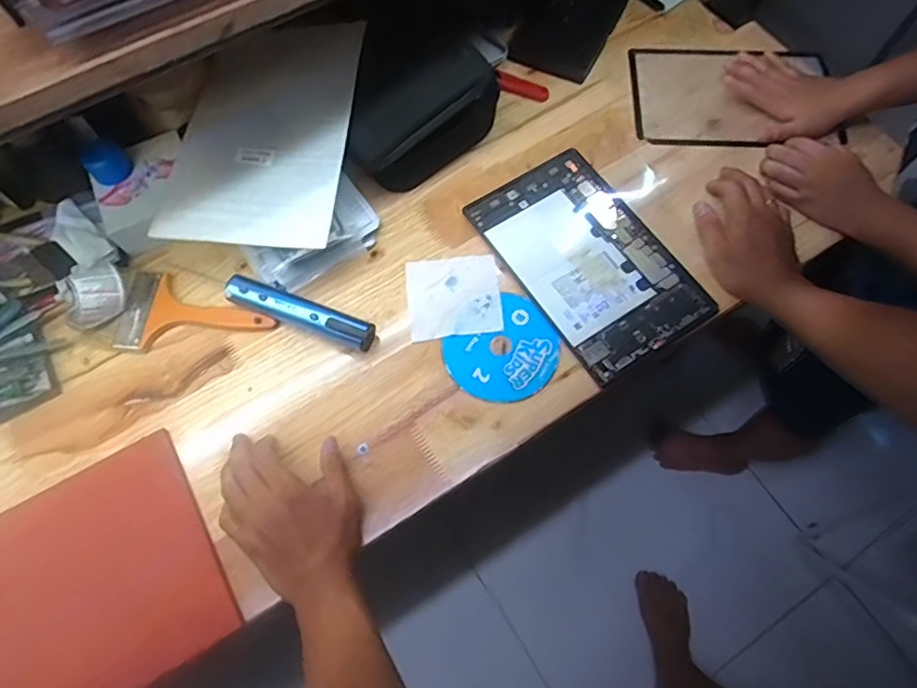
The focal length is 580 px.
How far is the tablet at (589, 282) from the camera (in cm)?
62.0
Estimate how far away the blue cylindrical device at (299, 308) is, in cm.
58.8
